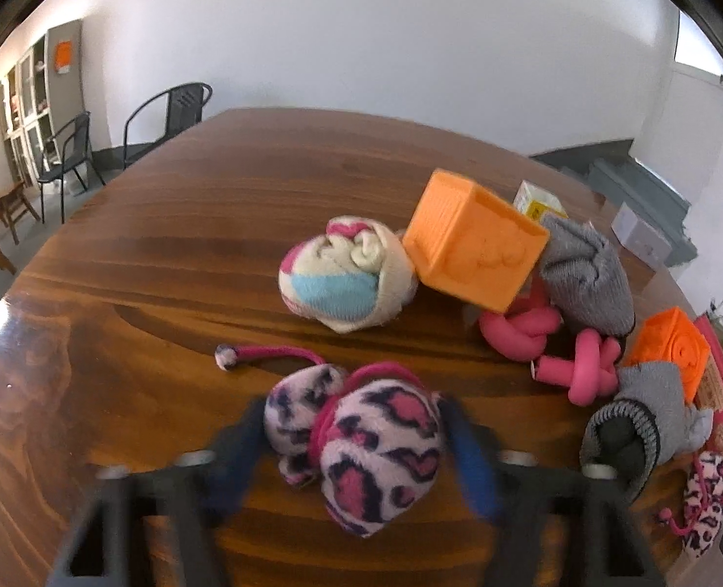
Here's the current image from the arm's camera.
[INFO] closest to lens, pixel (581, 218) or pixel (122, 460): pixel (122, 460)
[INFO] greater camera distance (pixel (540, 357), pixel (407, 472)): pixel (540, 357)
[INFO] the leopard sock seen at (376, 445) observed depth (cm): 8.0
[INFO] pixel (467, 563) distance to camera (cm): 8.0
